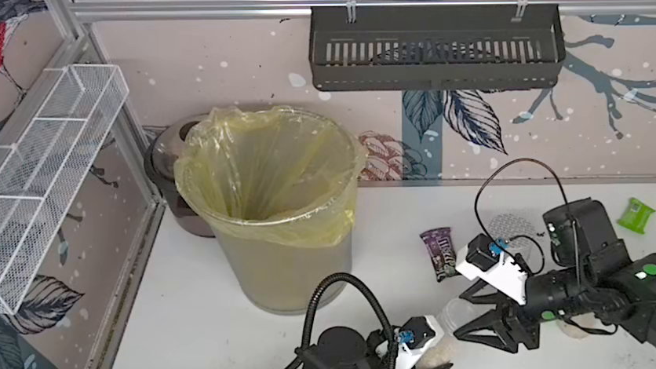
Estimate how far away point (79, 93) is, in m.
0.945
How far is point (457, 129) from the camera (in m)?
1.196
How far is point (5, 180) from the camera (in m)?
0.769
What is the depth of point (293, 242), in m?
0.842
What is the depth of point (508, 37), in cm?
95.8
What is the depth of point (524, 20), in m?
0.947
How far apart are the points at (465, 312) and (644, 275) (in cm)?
26.4
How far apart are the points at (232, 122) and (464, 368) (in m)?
0.563
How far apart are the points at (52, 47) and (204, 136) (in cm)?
30.5
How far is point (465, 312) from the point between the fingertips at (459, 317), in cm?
2.5
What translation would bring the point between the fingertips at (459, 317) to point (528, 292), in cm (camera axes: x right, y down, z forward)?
7.4, -4.1, -7.5
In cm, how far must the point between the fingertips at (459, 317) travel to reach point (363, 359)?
16.1
